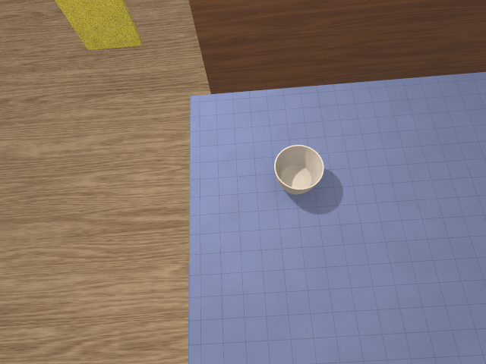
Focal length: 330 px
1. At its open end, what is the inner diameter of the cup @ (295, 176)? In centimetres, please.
7.7
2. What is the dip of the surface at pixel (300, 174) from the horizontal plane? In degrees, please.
0
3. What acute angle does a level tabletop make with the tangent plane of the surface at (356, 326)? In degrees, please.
0
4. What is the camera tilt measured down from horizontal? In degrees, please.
68
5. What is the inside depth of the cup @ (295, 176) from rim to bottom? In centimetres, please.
5.3
